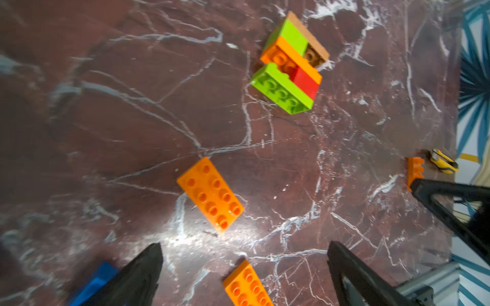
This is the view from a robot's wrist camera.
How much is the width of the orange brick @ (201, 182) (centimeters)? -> 3.1
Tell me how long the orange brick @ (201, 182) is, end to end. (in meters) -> 0.064
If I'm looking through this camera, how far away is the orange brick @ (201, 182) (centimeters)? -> 15.1
